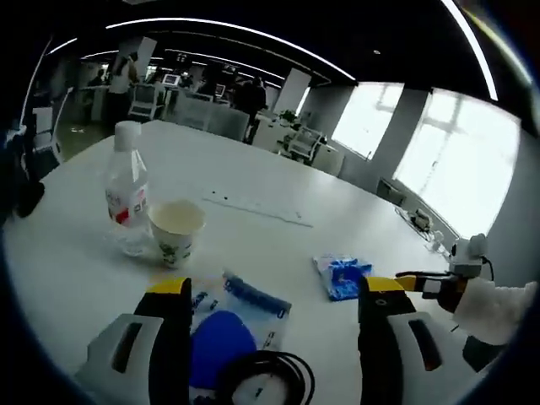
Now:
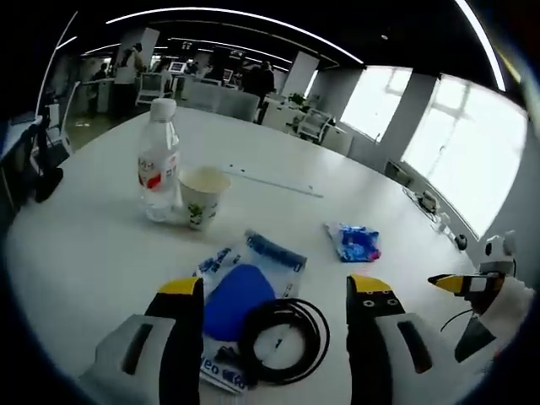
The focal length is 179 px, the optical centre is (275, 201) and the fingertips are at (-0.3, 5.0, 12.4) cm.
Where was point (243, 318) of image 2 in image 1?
[222, 368]
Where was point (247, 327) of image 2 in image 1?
[225, 377]
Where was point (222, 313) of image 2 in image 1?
[200, 361]
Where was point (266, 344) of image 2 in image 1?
[245, 394]
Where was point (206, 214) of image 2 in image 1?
[180, 254]
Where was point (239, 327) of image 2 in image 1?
[217, 377]
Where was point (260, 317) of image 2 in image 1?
[239, 368]
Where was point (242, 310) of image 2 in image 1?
[221, 359]
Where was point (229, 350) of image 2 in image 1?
[206, 399]
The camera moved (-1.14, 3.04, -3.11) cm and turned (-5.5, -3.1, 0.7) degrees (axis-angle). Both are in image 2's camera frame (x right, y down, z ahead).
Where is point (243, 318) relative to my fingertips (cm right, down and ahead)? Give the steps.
Same point in image 1: (222, 368)
Lens distortion: too large to triangulate
Depth ≈ 16.6 cm
Right of the camera ≈ -3.6 cm
Down from the camera ≈ 13.1 cm
From the fingertips = (right, down, depth) - fingertips = (-3.6, 13.1, 16.6) - (-0.3, 5.0, 12.4) = (-3.3, 8.1, 4.2) cm
Between the fingers? no
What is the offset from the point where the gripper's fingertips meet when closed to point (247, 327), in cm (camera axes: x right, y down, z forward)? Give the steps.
Same point in image 1: (225, 377)
Lens distortion: too large to triangulate
Depth ≈ 15.8 cm
Right of the camera ≈ -3.0 cm
Down from the camera ≈ 13.8 cm
From the fingertips = (right, down, depth) - fingertips = (-3.0, 13.8, 15.8) - (-0.3, 5.0, 12.4) = (-2.7, 8.8, 3.4) cm
Between the fingers? no
